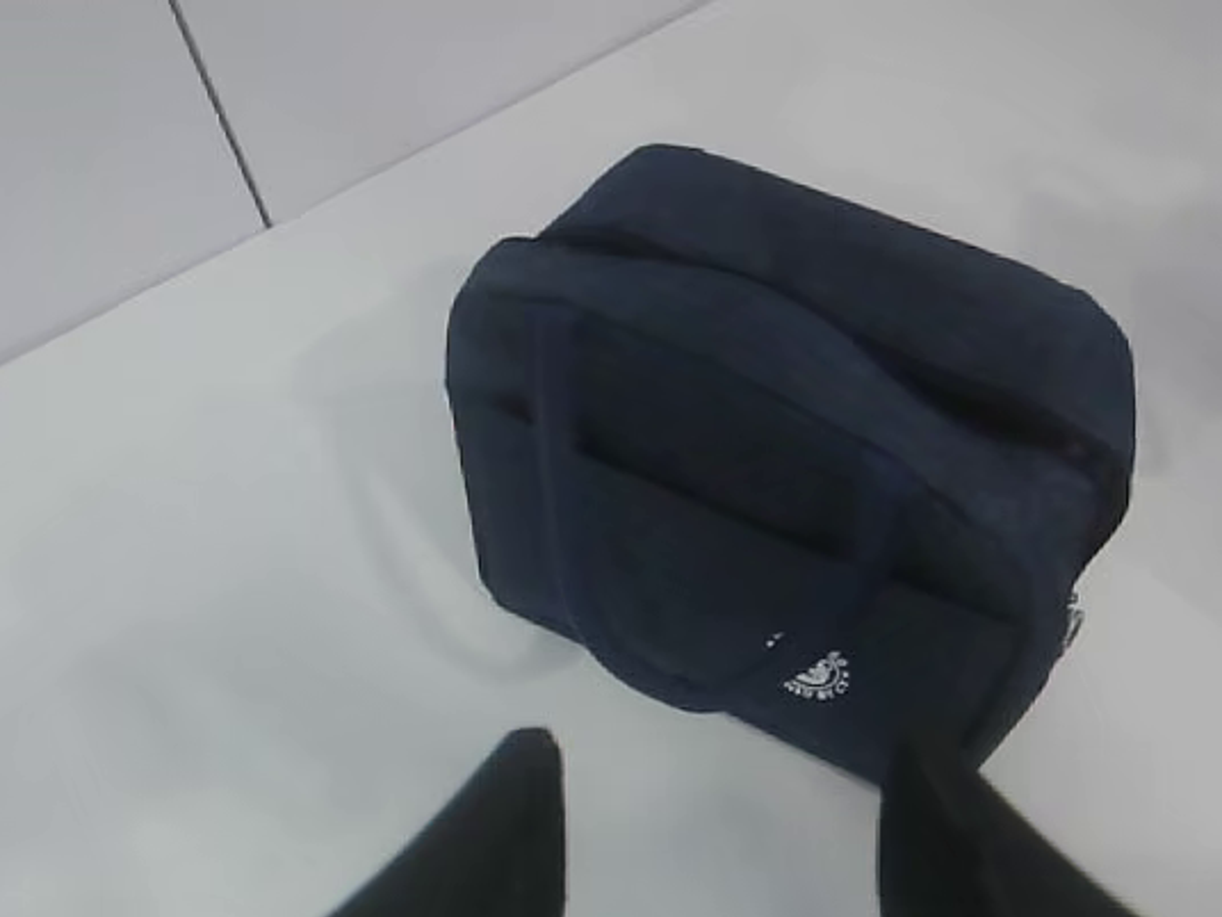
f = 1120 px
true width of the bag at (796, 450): 9.0 inches
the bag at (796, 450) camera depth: 13.7 inches
